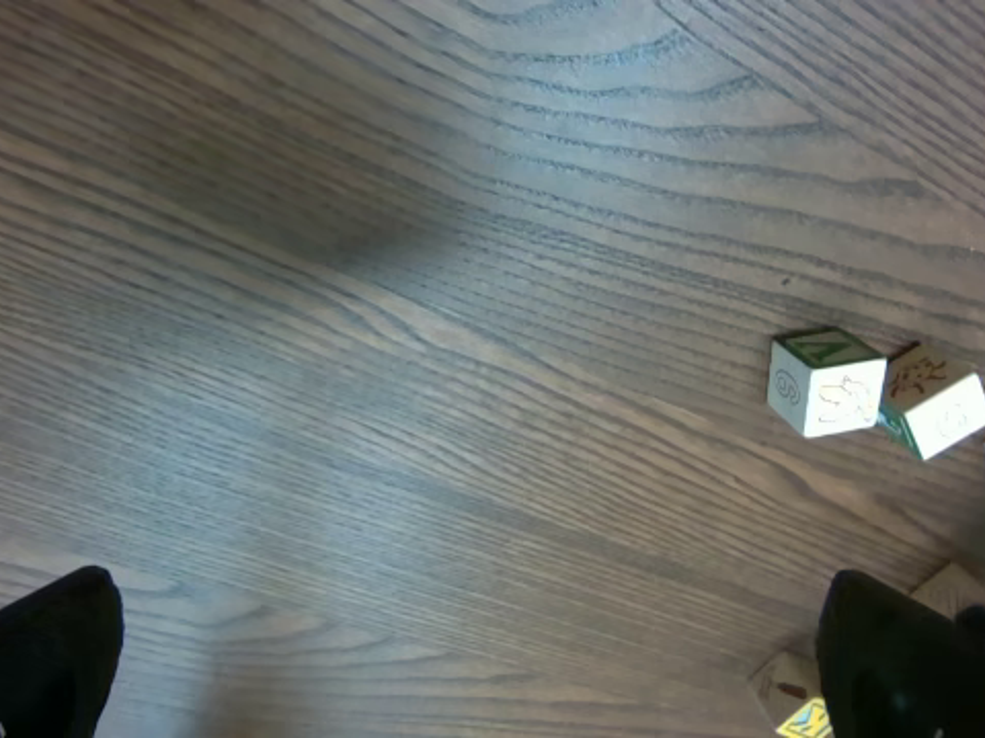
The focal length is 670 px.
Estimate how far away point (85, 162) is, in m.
0.212
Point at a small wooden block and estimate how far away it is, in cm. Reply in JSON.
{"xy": [934, 413], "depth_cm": 26.0}
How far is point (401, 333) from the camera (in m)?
0.251
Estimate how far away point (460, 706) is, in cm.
35.0
